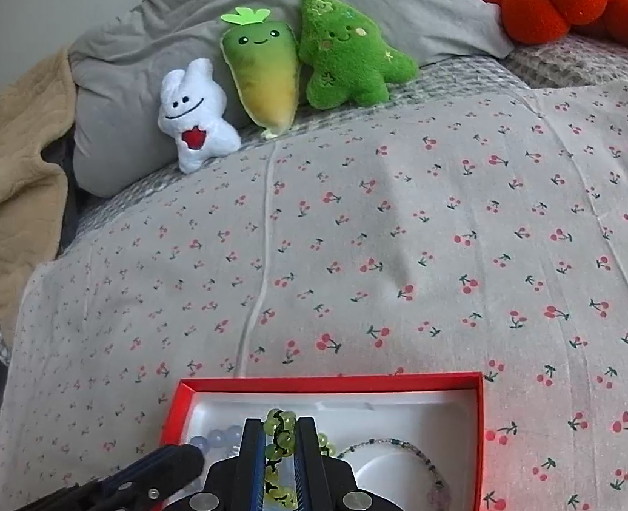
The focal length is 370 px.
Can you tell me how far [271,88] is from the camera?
50.7cm

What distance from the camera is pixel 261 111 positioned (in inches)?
20.60

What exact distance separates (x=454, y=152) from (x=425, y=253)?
0.367ft

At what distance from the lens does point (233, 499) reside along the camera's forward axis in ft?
0.227

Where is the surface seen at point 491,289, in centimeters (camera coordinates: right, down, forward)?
(12.3, 1.9, 23.8)

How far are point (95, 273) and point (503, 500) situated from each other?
52.6 centimetres

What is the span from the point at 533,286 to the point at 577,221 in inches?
3.11

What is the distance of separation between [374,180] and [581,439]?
0.852ft

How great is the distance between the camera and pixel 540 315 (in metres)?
0.208

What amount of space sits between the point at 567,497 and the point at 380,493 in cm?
10.4

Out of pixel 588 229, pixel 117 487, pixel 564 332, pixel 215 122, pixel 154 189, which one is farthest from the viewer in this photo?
pixel 154 189

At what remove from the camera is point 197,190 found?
436 millimetres

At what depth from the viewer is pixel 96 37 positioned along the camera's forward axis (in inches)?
26.29

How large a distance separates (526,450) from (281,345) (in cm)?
18.1

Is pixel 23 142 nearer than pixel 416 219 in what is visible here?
No

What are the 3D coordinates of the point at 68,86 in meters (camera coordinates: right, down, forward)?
(-0.574, -0.455, 0.710)

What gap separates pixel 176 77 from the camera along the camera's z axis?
1.787ft

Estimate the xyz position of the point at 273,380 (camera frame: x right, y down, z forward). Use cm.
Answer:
(-2.2, 6.6, 19.1)

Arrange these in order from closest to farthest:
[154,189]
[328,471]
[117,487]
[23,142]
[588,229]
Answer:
[328,471], [117,487], [588,229], [154,189], [23,142]

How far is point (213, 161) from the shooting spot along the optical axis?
22.24 inches

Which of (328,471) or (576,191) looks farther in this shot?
(576,191)

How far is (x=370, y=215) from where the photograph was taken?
315mm

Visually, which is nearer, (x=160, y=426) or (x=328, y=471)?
(x=328, y=471)
